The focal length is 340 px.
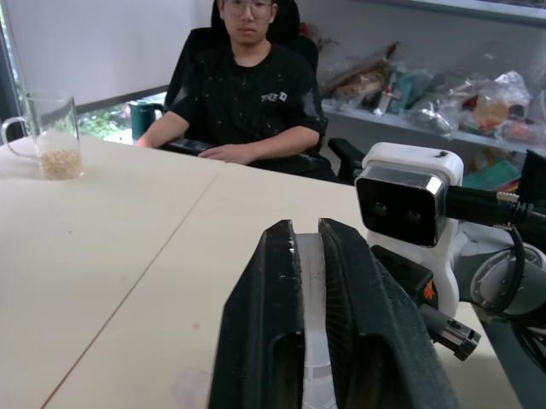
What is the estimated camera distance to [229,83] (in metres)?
1.021

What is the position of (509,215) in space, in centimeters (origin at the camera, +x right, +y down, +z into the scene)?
(10.0, 0.4, 14.2)

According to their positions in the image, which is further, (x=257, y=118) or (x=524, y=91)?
(x=524, y=91)

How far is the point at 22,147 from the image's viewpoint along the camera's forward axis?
0.581 meters

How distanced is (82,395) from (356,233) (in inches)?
10.23

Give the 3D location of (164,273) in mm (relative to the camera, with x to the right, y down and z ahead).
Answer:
(-121, 73, 367)

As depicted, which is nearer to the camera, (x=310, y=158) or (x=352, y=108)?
(x=310, y=158)

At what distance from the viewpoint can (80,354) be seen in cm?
26.8

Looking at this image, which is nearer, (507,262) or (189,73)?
(507,262)

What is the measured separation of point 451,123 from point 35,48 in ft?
4.881

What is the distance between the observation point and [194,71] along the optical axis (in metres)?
1.049

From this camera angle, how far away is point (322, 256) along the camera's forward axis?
89 millimetres

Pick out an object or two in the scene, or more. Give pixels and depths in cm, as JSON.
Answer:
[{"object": "white plunger", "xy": [312, 281], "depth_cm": 8.5}]

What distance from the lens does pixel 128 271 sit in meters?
0.361

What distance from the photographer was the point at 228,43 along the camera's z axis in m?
1.083

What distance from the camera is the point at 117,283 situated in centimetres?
34.3

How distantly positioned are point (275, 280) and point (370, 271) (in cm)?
2.0

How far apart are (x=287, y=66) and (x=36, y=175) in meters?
0.751
